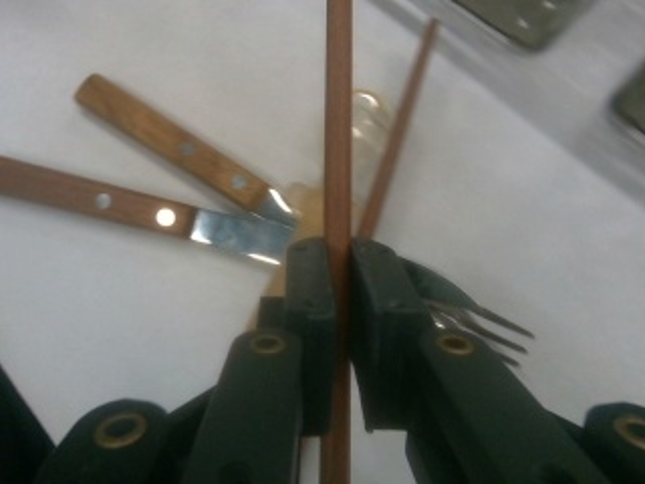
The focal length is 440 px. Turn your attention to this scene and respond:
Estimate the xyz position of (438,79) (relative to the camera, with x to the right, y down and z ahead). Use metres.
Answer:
(0.049, -0.069, 0.190)

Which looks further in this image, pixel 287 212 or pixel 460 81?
pixel 460 81

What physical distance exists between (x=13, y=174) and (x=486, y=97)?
0.197 meters

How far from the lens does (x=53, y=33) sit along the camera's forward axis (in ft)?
0.661

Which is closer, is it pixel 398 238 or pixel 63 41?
pixel 398 238

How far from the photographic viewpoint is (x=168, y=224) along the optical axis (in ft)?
0.534

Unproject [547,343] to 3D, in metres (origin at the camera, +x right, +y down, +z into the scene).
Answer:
(0.079, 0.036, 0.159)

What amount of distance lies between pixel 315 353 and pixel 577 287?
0.132m

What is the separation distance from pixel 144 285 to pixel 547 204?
6.27 inches

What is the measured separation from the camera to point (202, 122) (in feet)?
0.612

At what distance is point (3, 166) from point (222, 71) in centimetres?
9.9

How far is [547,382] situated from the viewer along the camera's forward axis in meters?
0.155

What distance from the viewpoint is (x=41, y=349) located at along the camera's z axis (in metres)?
0.161

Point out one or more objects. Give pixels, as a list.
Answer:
- thin chopstick (337, 122)

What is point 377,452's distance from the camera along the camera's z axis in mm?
150

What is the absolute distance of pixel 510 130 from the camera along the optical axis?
182 mm

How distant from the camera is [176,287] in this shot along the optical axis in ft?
0.547
